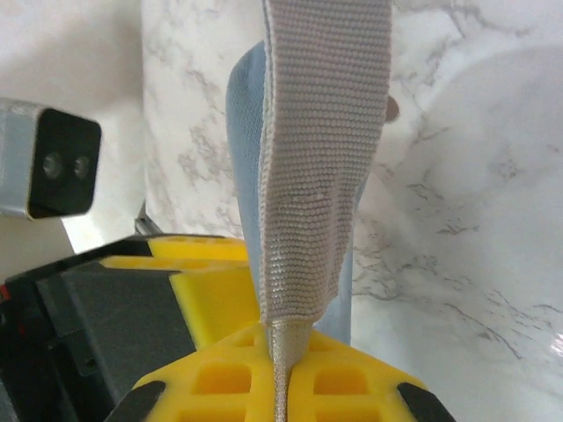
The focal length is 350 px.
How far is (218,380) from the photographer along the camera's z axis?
7.2 cm

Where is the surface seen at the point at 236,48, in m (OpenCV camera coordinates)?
(-0.035, -0.129, 0.268)

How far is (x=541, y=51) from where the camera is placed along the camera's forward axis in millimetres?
107

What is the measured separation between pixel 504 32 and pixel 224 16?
0.745 feet

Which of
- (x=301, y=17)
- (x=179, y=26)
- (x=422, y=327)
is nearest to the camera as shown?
(x=301, y=17)

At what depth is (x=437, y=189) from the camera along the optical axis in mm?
140

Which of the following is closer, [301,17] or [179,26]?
[301,17]

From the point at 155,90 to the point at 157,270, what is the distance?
408 millimetres

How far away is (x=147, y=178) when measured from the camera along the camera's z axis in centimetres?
53.6

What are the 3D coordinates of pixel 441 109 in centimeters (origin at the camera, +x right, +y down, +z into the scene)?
(6.3, -4.1, 13.6)

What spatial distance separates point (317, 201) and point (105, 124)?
1.939 ft

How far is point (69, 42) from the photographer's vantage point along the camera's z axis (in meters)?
0.502

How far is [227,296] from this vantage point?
11.3 centimetres

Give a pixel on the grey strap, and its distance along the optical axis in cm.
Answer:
(321,131), 6.3 cm

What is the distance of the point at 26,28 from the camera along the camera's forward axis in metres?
0.473

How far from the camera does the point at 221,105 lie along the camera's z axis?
298 mm

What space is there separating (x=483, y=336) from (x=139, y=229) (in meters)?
0.589

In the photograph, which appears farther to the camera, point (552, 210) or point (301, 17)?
point (552, 210)
